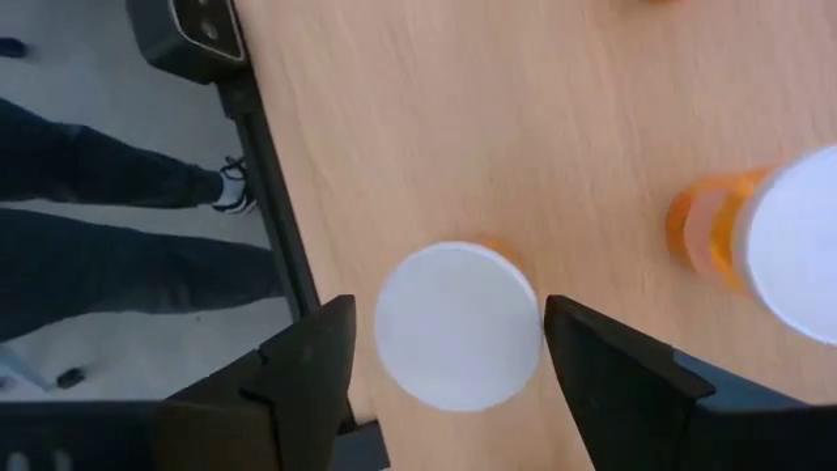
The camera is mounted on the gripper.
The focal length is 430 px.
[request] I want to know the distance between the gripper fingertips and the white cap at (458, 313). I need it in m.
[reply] 0.010
